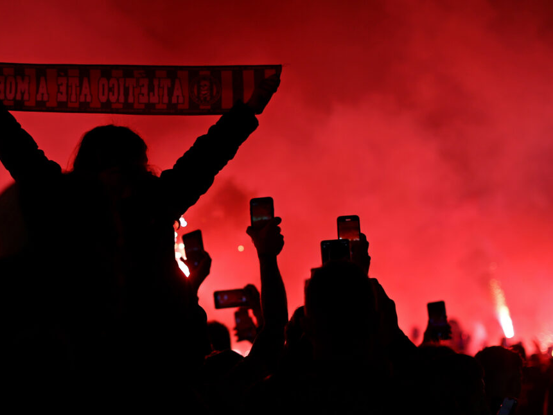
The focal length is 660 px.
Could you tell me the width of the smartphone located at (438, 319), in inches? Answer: ~2.7in.
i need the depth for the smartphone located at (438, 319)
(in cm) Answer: ~238.7cm.
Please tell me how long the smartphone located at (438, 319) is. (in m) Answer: ~0.140m.
